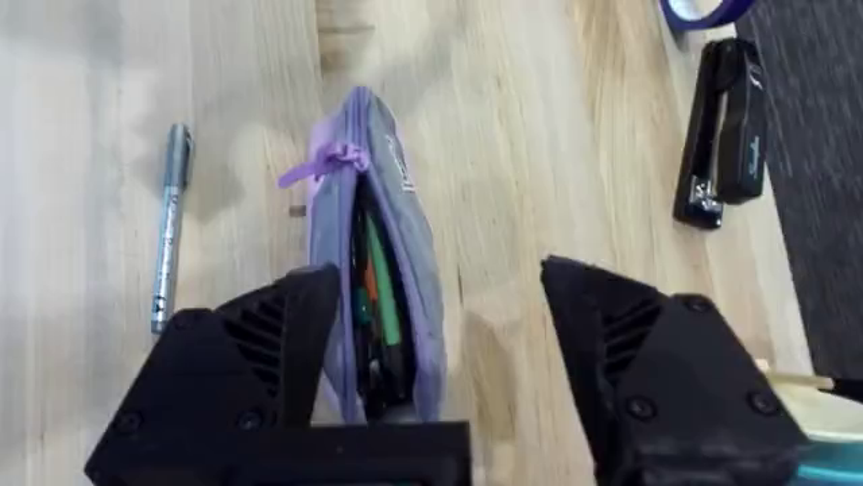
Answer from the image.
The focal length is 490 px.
gripper opening for the black stapler (millimetres): 68
the black stapler max extent (millimetres): 171
the black stapler range from camera (millimetres): 415
